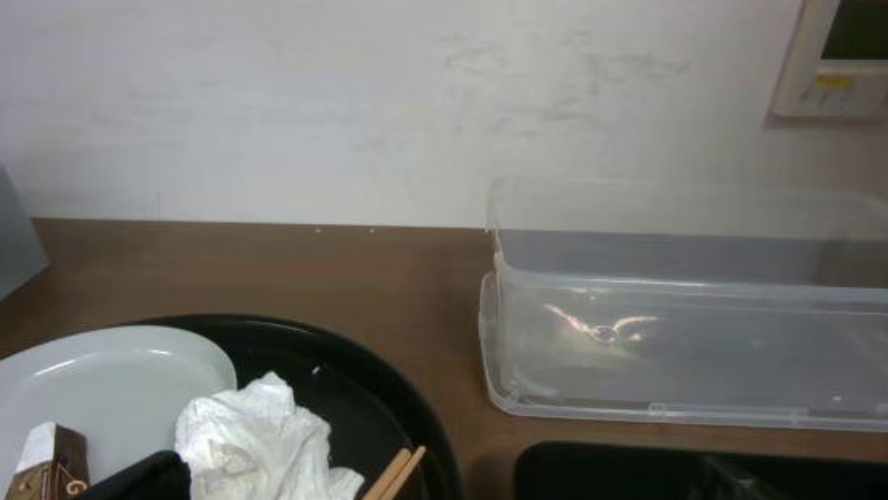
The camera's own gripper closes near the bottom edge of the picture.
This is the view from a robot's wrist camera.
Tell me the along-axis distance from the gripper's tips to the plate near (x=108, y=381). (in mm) 228 mm
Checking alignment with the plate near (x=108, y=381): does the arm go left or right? Left
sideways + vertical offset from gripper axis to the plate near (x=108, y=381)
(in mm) Left by 229 mm, down by 137 mm
